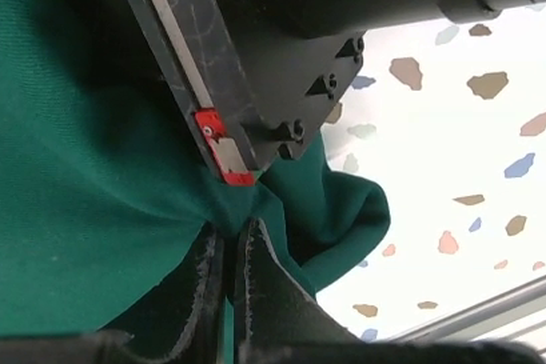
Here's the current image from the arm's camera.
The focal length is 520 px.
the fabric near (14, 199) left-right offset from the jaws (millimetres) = left: 65
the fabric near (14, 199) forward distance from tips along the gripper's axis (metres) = 0.006
